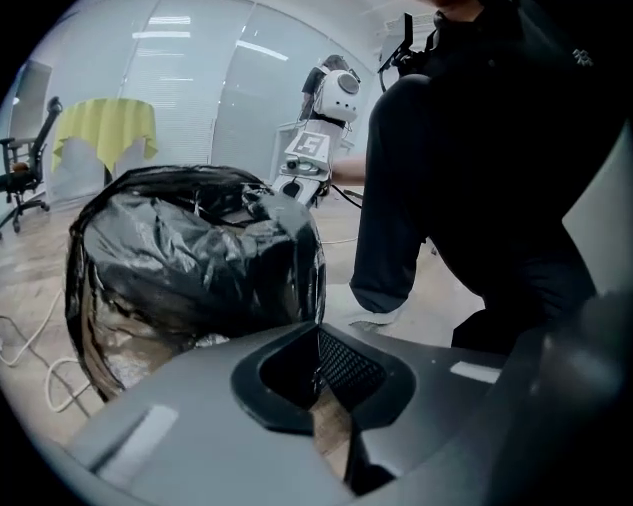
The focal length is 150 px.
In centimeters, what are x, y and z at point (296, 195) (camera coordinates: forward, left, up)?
(27.4, 3.8, 10.9)

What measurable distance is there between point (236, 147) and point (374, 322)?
2.098 metres

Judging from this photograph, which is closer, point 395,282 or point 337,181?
point 395,282

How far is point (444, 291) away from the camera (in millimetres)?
636

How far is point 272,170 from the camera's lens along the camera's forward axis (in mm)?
1779

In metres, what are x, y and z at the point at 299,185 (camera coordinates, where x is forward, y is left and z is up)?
(0.280, 0.033, 0.133)

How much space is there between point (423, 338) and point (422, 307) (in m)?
0.155

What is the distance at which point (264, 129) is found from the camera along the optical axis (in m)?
1.471

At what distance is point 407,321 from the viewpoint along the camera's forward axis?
436mm

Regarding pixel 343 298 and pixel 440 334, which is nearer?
pixel 343 298

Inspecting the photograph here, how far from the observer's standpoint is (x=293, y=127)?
1289 millimetres

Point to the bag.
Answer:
(185,261)

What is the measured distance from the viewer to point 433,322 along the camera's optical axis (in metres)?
0.447

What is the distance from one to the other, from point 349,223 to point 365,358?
114.2cm

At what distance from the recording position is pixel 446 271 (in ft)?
2.805

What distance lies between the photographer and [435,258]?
3.281ft

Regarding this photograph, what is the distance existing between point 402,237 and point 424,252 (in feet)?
3.387
